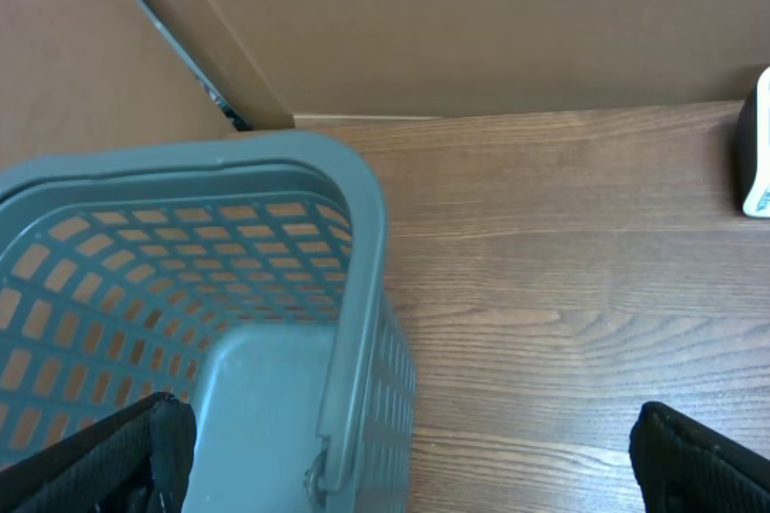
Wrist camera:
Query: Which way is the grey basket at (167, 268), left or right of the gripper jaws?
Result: I'd say left.
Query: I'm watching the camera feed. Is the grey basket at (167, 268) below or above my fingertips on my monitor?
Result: In the photo, the grey basket at (167, 268) is above the fingertips.
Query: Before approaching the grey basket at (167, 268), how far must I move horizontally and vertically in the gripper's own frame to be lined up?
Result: You'd move 0.202 m to the left and 0.106 m down.
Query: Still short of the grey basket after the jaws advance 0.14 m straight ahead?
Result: yep
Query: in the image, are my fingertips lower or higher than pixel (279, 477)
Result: The fingertips are higher in the image.
